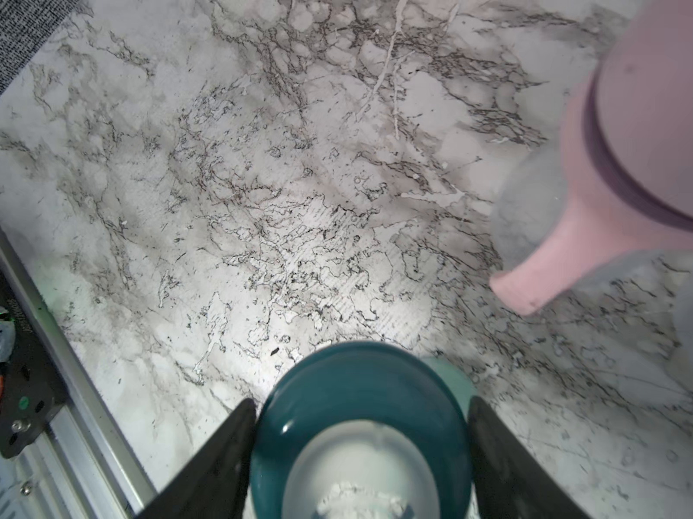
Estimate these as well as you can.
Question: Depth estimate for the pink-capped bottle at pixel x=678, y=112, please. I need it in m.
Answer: Approx. 0.061 meters

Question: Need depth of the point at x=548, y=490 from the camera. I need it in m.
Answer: Approx. 0.063 meters

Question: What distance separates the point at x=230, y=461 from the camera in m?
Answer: Approx. 0.080 meters

